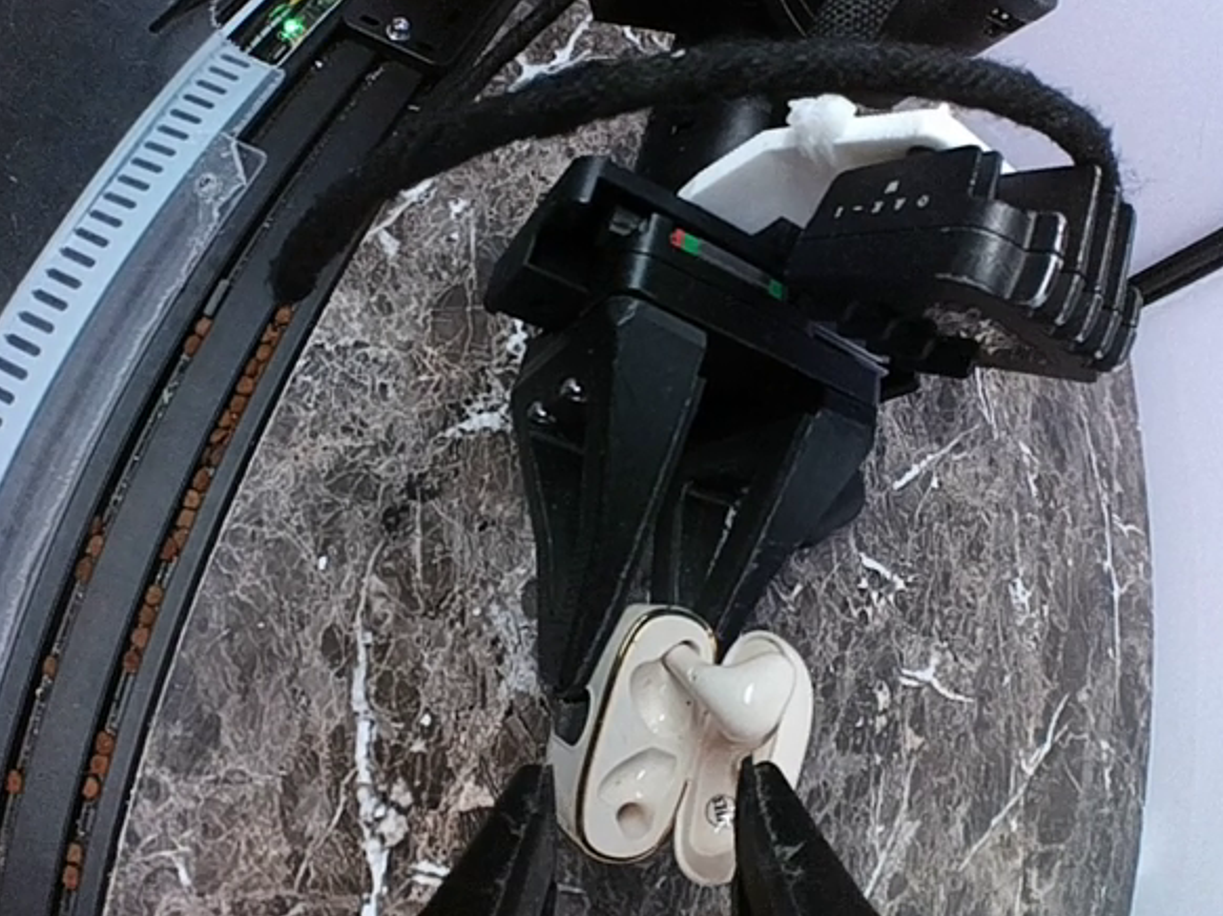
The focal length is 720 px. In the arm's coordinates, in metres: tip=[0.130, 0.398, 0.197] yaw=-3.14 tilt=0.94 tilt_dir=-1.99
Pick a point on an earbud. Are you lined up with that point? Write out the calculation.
Earbud: at (744, 696)
Spot straight below the gripper: (404, 729)
Error right in the image ≈ 0.029 m
Error up in the image ≈ 0.015 m
Image right, in the arm's axes = (cos(yaw), sin(yaw)) = (cos(-3.14), sin(-3.14)) = (-1.000, -0.002)
Image up, in the arm's axes = (-sin(yaw), cos(yaw)) = (0.002, -1.000)
Move = error right · image right + error up · image up = 0.029 · (-1.000, -0.002) + 0.015 · (0.002, -1.000) = (-0.029, -0.015) m
New position = tip + move = (0.130, 0.398) + (-0.029, -0.015) = (0.101, 0.383) m
Distance to move = √((-0.029)² + (-0.015)²) = 0.033 m
Lined up (within 0.02 m)? 0.033 ≥ 0.02, so no
